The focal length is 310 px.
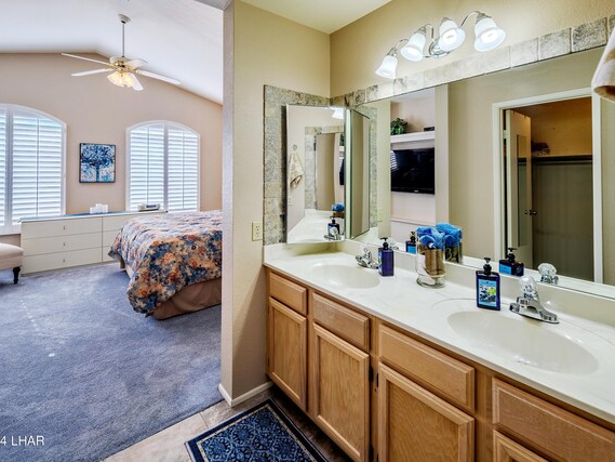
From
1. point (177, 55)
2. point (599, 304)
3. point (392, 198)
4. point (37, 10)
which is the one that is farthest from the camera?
point (177, 55)

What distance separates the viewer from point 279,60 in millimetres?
2004

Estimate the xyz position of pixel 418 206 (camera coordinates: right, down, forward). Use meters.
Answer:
(0.65, -0.15, 1.79)

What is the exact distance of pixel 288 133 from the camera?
6.70 ft

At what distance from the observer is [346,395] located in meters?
1.43

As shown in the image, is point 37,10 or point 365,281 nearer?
point 365,281

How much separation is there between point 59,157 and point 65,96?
98 cm

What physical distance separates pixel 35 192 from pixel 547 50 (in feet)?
21.3

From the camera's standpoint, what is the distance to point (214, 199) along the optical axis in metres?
6.95

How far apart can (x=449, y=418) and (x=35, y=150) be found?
6.42m

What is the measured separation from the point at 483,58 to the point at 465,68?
0.09 meters

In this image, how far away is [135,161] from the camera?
585cm

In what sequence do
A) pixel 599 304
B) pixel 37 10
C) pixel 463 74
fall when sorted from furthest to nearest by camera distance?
1. pixel 37 10
2. pixel 463 74
3. pixel 599 304

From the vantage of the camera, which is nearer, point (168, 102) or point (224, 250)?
point (224, 250)

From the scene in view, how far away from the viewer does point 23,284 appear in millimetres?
4243

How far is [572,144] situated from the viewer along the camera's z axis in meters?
1.23

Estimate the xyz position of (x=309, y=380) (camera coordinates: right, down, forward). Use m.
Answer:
(0.01, 0.81, 1.68)

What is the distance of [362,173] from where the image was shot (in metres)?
2.18

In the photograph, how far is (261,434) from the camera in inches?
67.1

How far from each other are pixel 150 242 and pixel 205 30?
8.07 feet

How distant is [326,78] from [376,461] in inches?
91.6

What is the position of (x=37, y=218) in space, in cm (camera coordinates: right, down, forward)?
(-410, -20, 478)

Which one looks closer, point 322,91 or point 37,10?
point 322,91
